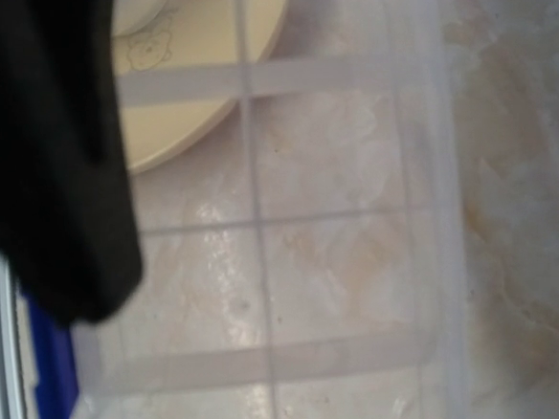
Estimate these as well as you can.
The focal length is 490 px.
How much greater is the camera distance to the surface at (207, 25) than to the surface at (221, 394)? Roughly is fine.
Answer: 63 millimeters, approximately.
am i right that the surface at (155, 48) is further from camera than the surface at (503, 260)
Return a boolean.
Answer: True
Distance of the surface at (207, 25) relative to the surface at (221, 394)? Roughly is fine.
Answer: Looks like 197 millimeters.
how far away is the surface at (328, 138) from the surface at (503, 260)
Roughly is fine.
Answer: I get 94 millimeters.
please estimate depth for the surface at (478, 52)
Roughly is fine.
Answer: The depth is 209 millimeters.
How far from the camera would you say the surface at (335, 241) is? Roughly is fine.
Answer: I'd estimate 207 millimeters.
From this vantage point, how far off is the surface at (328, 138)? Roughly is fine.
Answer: 224 millimeters.
